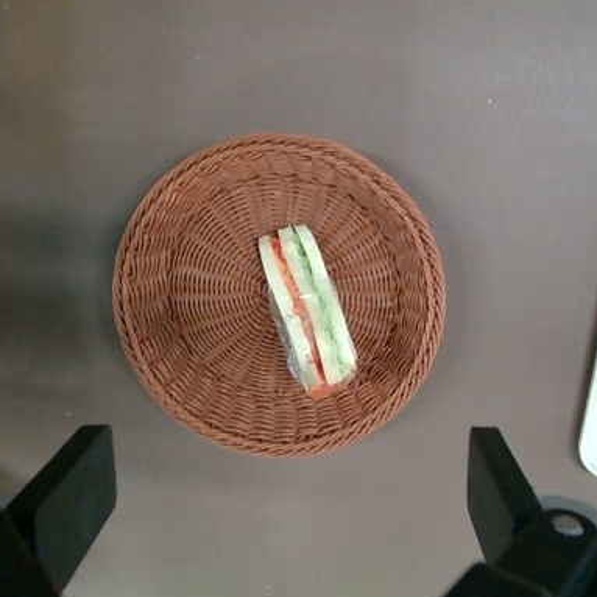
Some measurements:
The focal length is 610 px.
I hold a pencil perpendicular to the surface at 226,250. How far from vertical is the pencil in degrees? 3 deg
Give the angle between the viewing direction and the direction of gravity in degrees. 16 deg
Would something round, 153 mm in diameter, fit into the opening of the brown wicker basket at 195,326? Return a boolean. True
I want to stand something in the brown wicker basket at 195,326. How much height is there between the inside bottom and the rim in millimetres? 44 mm
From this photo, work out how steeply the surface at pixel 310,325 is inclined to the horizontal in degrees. 43 deg
